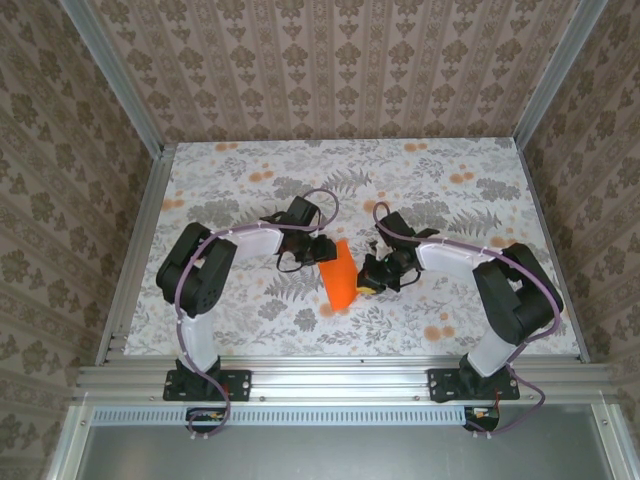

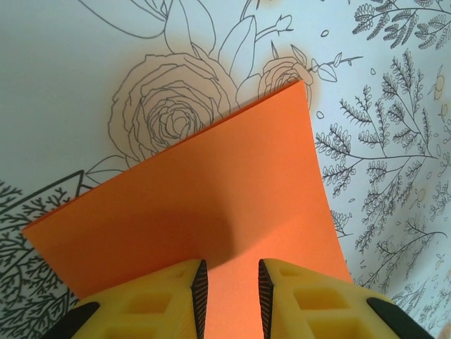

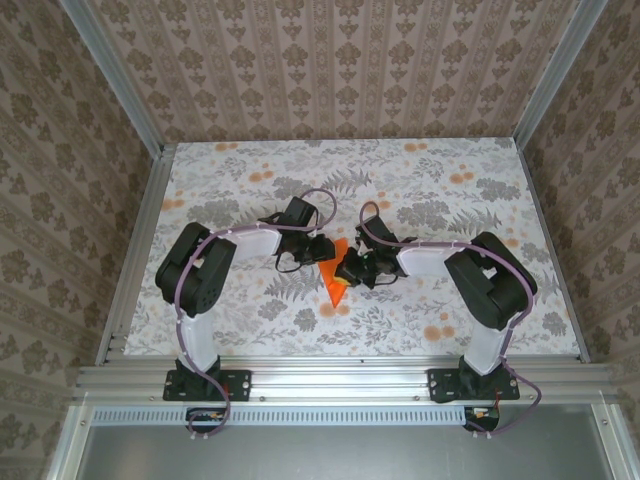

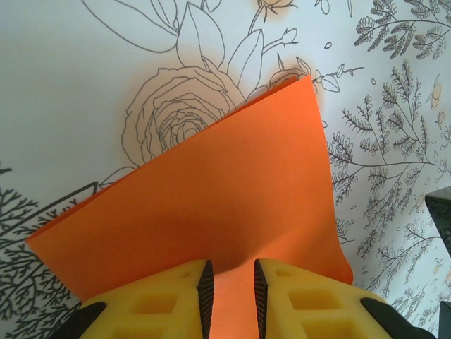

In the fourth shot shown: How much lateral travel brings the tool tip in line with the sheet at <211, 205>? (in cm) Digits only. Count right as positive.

-0.7

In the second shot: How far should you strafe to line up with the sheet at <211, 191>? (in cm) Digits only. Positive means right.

-0.7

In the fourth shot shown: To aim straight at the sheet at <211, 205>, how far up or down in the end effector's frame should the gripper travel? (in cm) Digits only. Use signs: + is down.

-2.4

